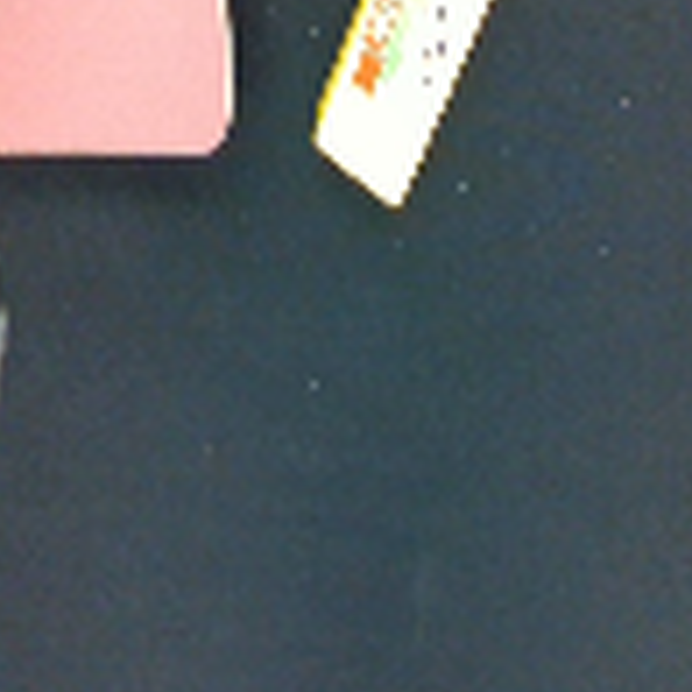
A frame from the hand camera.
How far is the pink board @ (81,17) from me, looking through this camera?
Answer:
246 mm
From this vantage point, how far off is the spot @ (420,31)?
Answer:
266 mm
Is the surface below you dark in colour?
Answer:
Yes, it's dark.
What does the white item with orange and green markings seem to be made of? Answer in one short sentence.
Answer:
It looks like it's made of printed card, paper or plastic.
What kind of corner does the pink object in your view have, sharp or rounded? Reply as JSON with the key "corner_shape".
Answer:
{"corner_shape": "rounded"}
